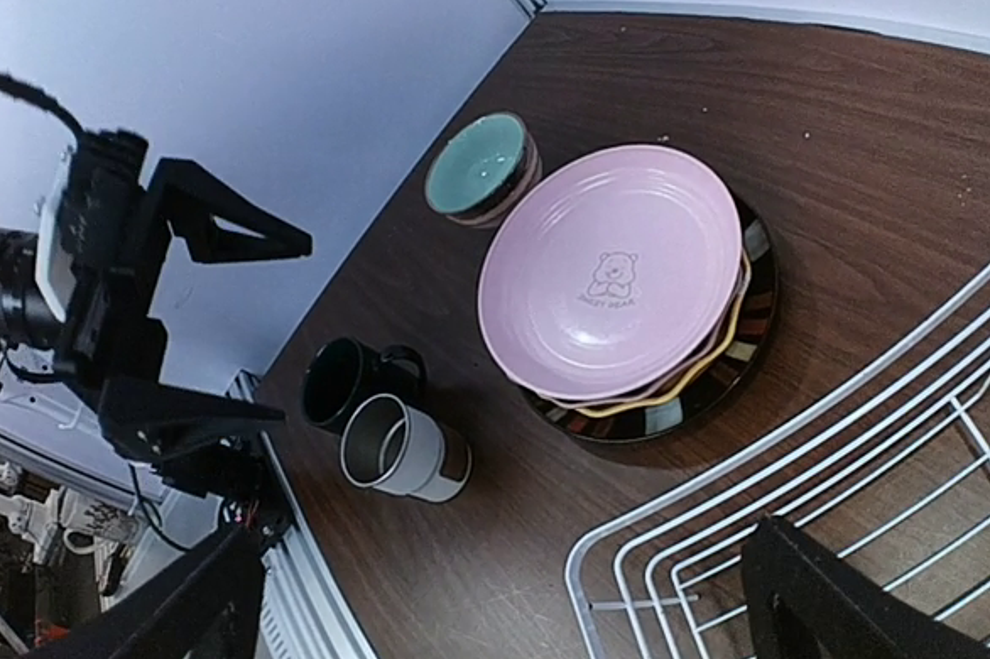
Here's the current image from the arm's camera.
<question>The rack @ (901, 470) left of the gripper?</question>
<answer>no</answer>
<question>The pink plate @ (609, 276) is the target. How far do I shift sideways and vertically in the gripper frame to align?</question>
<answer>right 7.9 centimetres / down 8.8 centimetres</answer>
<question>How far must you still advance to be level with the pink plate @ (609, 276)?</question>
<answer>about 30.3 centimetres</answer>
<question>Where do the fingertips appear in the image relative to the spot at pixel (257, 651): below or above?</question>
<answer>above</answer>
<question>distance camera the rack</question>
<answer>about 25.8 centimetres</answer>
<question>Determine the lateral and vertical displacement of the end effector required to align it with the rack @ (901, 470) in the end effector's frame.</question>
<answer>right 23.3 centimetres / down 13.0 centimetres</answer>
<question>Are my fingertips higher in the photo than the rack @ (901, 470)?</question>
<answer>no</answer>
